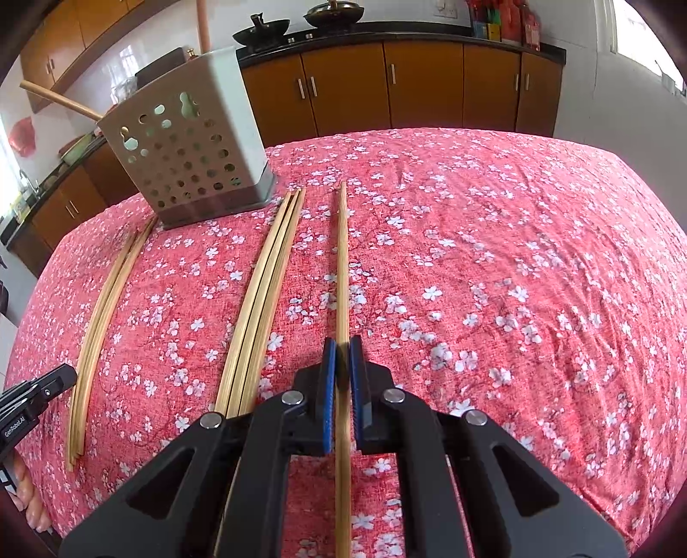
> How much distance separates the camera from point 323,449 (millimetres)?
61 mm.
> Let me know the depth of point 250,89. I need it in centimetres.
96.1 cm.
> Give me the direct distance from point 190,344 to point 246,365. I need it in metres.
0.048 m.
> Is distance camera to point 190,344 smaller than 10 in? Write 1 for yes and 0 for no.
1
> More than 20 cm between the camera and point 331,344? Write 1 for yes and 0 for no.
0
